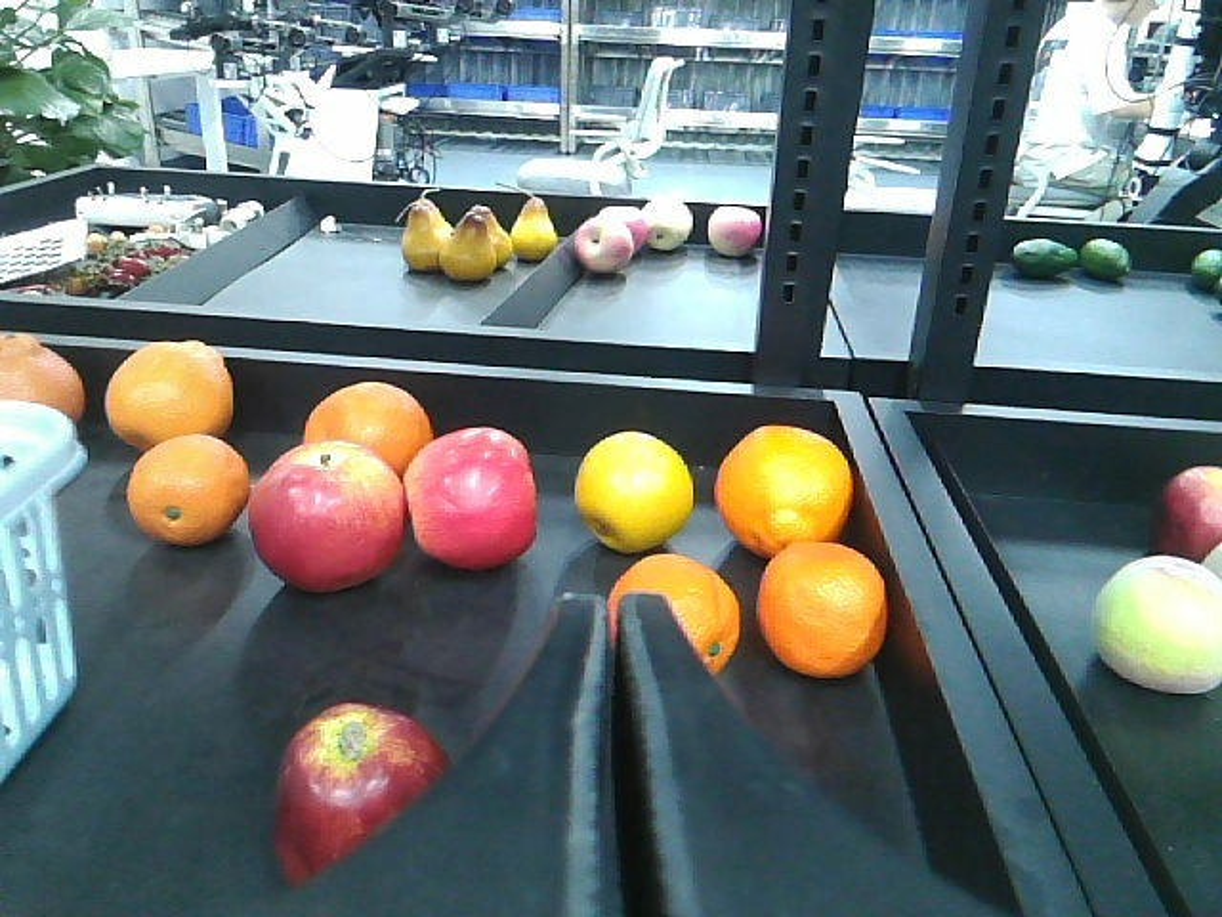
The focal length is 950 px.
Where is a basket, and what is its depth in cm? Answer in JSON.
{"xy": [41, 449], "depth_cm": 44.1}
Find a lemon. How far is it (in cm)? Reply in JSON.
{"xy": [634, 491], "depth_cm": 63.3}
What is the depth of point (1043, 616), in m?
0.627
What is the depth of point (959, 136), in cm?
71.7
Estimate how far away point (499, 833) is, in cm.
6.9
